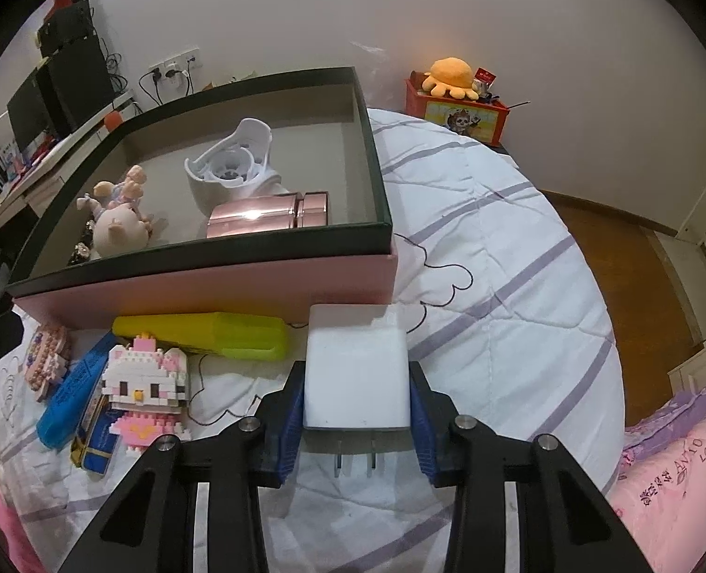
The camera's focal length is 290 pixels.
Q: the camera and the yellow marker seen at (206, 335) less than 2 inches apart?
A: nope
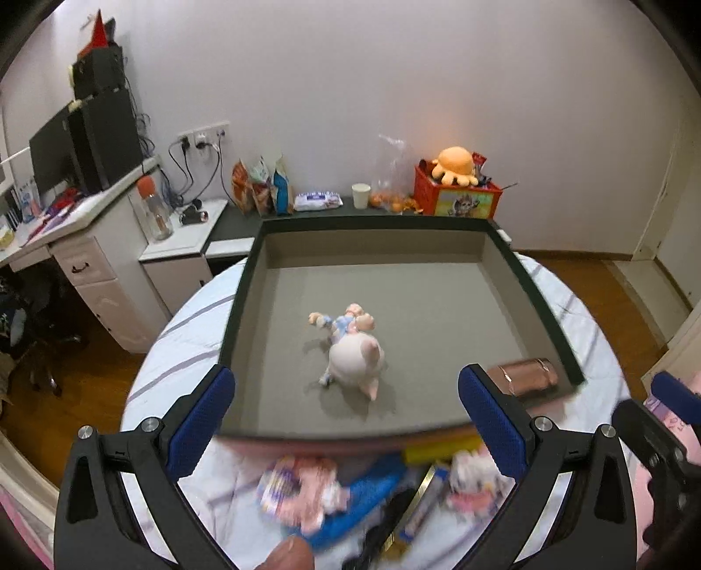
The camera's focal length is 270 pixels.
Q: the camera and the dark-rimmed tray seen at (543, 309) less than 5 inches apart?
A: nope
